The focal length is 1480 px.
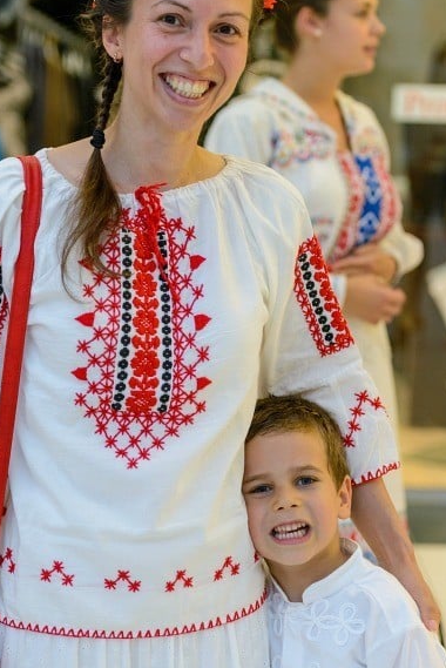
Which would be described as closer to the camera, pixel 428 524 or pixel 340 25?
pixel 340 25

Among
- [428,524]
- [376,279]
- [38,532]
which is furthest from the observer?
[428,524]

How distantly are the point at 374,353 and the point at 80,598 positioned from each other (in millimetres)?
1226

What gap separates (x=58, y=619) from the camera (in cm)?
159

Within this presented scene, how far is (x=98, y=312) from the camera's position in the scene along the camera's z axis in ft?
5.20

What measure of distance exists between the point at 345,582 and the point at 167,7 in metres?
0.68

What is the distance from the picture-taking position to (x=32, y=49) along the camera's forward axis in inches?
307

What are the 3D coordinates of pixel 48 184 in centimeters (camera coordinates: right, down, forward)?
(-19, -16, 162)

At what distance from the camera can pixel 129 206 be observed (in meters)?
1.63

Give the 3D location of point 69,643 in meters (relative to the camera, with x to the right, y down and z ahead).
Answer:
(-0.17, 0.34, 1.60)

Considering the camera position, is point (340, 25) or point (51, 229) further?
point (340, 25)

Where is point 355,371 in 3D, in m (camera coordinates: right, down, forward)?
(0.16, 0.05, 1.79)

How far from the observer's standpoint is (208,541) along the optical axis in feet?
5.28

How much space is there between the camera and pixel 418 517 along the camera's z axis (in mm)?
4922

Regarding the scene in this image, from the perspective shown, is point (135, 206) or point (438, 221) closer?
point (135, 206)

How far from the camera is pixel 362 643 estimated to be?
169 cm

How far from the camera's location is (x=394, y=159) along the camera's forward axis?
524 cm

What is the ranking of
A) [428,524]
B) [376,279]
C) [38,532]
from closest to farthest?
[38,532]
[376,279]
[428,524]

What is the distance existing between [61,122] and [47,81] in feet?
1.31

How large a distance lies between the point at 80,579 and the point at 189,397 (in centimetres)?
23

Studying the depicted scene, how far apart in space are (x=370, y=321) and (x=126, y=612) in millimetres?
1155

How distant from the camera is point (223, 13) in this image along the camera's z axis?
1.60m

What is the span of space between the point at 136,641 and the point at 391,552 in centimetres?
36
